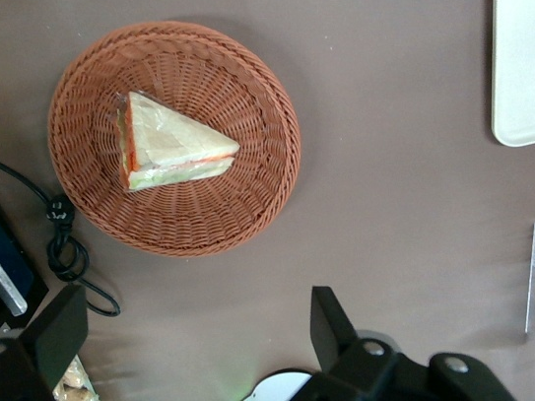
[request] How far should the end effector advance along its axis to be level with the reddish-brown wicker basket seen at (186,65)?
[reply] 30.3 centimetres.
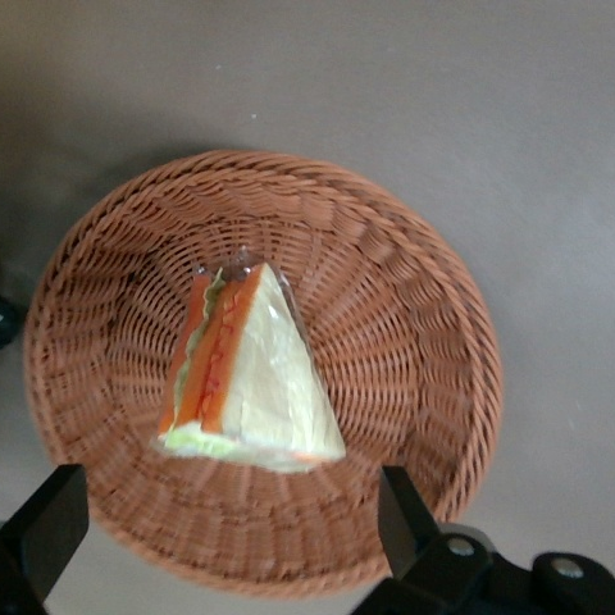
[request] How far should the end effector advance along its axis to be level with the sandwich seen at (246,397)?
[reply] 7.1 centimetres.
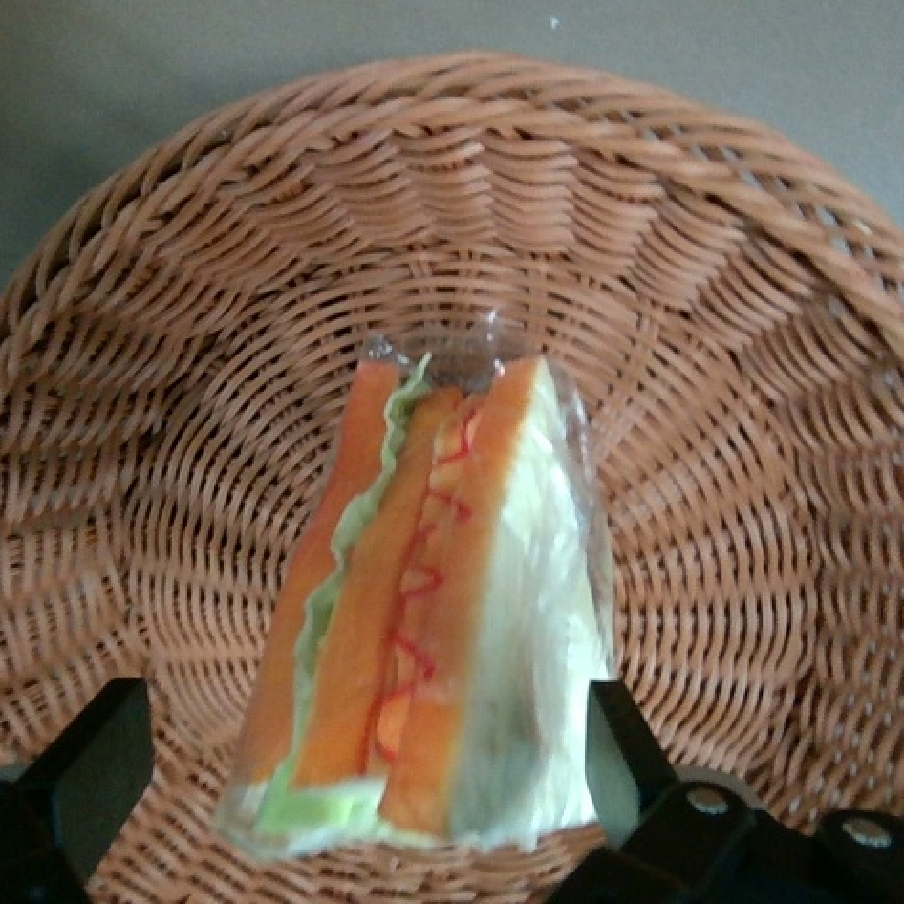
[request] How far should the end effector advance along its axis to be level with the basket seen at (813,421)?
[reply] 4.1 centimetres.
